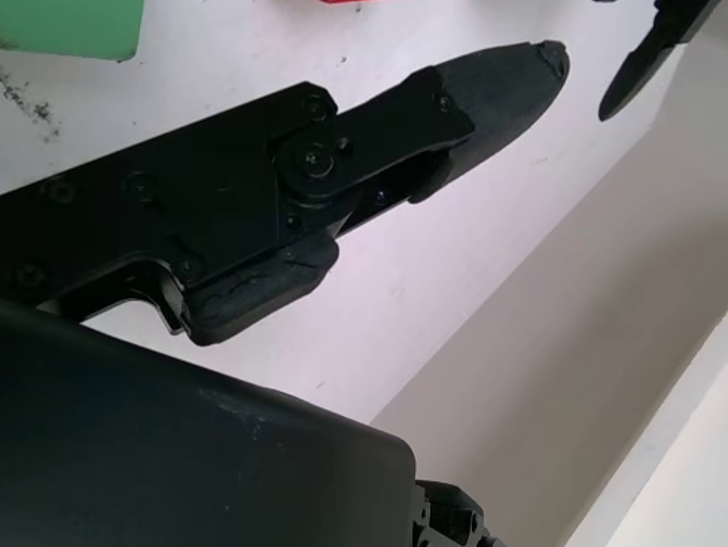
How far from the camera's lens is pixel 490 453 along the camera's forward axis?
35.76 inches

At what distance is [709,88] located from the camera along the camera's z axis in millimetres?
1101

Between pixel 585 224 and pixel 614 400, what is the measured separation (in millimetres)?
303

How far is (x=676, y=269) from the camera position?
1.012 meters

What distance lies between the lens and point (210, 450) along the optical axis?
0.065 meters

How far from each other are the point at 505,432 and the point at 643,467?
8.96 inches

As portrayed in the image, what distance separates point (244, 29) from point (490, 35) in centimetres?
22.5

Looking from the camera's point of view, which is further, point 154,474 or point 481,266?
point 481,266

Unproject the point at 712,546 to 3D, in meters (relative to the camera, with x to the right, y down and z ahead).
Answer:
(0.473, 0.370, 0.769)

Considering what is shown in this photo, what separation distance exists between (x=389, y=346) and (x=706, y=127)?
32.89 inches

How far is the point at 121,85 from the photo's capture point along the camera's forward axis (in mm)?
231

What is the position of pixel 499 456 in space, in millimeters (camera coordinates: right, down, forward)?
(213, 289, 908)

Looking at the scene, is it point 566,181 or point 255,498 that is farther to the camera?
point 566,181

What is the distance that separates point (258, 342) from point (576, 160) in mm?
531

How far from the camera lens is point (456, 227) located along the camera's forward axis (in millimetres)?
578

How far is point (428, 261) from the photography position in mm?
569

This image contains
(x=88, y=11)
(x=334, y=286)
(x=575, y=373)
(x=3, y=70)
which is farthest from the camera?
(x=575, y=373)

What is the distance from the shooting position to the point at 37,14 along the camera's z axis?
140 mm

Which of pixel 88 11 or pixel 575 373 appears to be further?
pixel 575 373

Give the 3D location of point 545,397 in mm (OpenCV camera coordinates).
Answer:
(296, 202, 944)

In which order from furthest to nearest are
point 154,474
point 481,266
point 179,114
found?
point 481,266, point 179,114, point 154,474

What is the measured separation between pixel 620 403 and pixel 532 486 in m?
0.202

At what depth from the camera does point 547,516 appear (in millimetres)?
855
